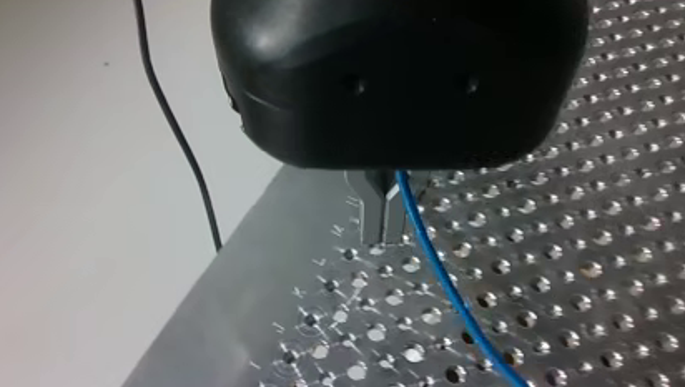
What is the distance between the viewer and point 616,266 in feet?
0.83

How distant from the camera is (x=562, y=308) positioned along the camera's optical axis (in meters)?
0.24

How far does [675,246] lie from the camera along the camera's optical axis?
257mm

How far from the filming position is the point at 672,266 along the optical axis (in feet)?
0.83

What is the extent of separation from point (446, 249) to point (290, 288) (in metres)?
0.08

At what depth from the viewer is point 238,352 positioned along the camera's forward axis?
23.9 centimetres

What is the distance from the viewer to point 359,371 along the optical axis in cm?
23.3

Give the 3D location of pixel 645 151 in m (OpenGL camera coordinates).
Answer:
(0.173, 0.024, -0.288)

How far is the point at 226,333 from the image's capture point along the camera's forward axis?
24.4cm

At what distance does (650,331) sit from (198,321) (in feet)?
0.71

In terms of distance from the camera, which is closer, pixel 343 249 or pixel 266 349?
pixel 266 349

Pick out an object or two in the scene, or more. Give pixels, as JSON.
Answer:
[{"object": "blue cable", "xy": [439, 273]}, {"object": "dark cable", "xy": [173, 123]}]

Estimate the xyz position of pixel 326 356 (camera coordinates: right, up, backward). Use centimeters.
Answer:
(-0.7, -7.7, -23.7)

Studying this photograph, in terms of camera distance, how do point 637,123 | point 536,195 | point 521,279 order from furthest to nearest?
point 637,123
point 536,195
point 521,279

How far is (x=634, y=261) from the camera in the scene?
0.835ft

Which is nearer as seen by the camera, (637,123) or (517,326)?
(517,326)

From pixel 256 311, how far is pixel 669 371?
0.19 m

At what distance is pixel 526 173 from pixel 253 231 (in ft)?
0.51
